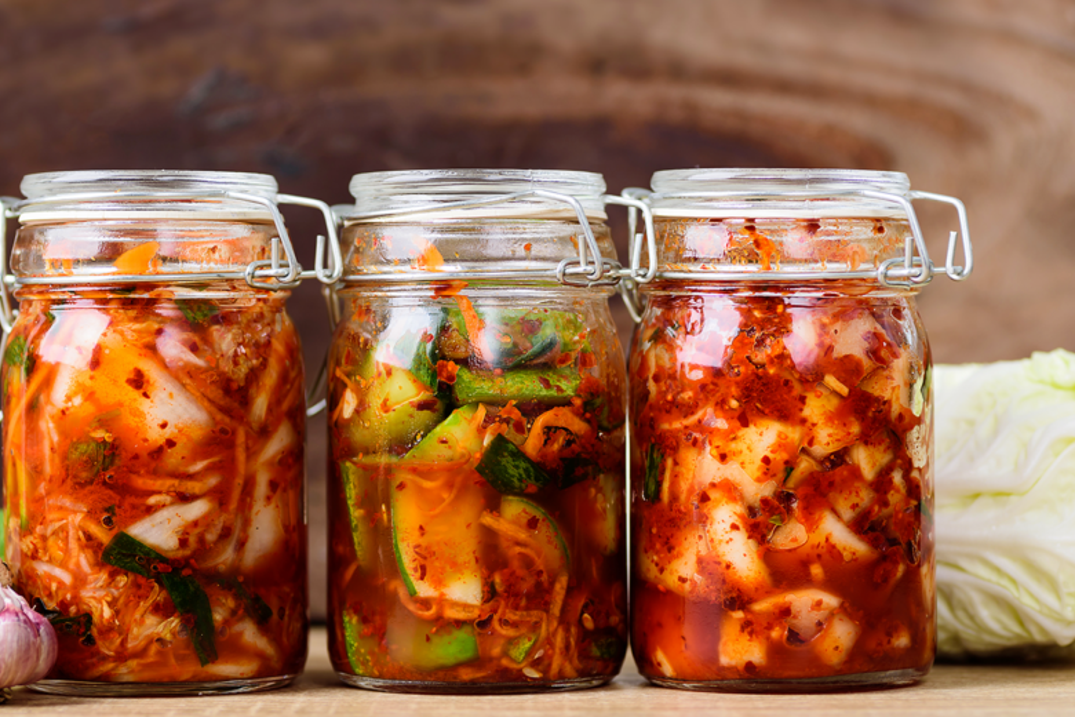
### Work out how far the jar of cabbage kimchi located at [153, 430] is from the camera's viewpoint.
0.593 metres

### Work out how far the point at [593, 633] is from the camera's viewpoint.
0.608 metres

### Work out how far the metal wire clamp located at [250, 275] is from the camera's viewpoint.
0.611 metres

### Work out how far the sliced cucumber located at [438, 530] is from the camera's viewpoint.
0.592 metres

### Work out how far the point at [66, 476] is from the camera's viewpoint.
0.599 metres

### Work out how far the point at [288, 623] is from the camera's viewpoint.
0.618 metres

